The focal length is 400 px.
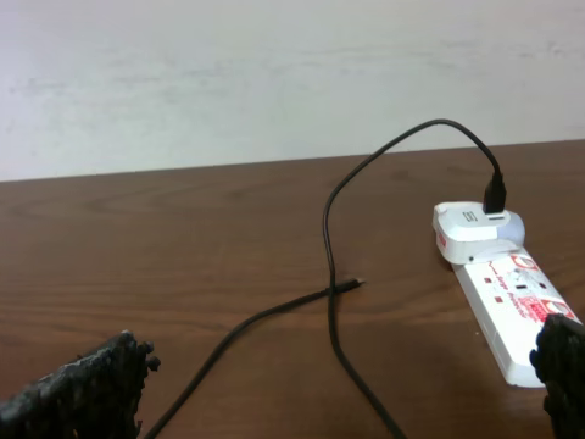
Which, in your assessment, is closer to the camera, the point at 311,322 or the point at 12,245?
the point at 311,322

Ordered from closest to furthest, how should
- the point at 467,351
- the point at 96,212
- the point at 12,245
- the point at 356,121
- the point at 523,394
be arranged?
the point at 523,394, the point at 467,351, the point at 12,245, the point at 96,212, the point at 356,121

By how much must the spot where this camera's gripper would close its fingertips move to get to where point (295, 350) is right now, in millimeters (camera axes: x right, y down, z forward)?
(-5, 65, 208)

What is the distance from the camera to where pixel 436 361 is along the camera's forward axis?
27.4cm

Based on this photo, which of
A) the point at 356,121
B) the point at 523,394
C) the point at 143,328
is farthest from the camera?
the point at 356,121

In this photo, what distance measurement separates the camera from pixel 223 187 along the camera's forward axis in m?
0.560

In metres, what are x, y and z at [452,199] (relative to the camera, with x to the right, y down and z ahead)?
(0.193, -0.024, 0.460)

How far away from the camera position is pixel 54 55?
0.565m

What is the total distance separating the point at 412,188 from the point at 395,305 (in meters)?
0.211

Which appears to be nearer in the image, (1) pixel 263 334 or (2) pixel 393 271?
(1) pixel 263 334

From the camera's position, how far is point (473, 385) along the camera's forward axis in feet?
0.830

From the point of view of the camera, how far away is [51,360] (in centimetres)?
33.1

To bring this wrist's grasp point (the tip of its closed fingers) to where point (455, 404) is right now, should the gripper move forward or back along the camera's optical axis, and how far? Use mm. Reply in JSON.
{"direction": "forward", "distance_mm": 150}

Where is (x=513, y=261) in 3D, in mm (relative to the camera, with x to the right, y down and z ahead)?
(183, 35, 312)

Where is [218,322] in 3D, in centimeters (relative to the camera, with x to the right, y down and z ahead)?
(-6.1, 8.7, 34.1)

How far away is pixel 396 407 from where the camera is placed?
0.250 meters

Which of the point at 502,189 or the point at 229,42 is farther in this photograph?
the point at 229,42

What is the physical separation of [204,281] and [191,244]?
7.1 cm

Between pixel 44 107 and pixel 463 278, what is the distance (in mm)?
616

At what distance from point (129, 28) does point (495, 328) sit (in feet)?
1.829

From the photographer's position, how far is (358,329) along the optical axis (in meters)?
0.309

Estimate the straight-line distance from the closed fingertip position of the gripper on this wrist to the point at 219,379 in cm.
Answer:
22.0

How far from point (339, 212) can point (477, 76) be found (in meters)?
0.287

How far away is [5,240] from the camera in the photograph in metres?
0.508

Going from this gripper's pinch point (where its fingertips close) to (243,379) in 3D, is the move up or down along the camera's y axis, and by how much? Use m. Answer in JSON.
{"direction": "down", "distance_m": 0.080}

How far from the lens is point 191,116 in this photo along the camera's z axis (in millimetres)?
592

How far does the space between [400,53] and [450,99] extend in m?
0.099
